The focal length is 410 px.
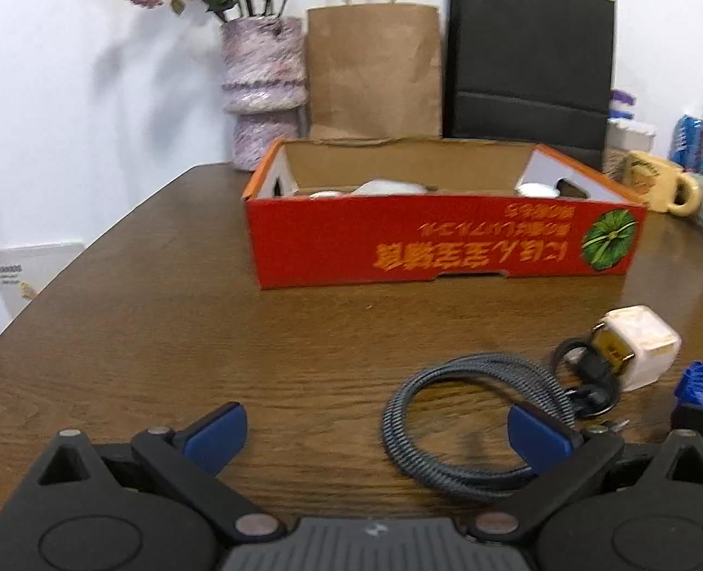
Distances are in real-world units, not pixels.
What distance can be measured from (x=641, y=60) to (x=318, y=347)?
0.796 m

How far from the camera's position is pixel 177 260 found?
348mm

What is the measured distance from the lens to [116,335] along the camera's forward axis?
0.254m

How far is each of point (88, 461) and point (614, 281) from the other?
375 mm

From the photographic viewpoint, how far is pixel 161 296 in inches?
11.68

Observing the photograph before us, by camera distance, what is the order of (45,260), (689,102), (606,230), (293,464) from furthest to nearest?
(45,260)
(689,102)
(606,230)
(293,464)

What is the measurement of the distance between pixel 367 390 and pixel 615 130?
0.608 m

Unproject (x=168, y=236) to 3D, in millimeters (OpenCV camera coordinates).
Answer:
(-192, -53, 398)

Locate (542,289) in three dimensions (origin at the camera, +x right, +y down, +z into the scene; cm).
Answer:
(14.9, 0.2, 29.6)

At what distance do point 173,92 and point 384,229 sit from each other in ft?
1.974

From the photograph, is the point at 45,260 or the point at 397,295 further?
the point at 45,260

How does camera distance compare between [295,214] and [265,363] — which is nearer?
[265,363]

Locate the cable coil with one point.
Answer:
(482, 421)

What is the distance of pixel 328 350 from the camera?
9.43 inches

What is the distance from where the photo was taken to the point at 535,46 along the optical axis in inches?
18.89

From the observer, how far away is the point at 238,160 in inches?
23.98

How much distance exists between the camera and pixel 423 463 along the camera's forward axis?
0.154 metres

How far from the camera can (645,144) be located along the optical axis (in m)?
0.530
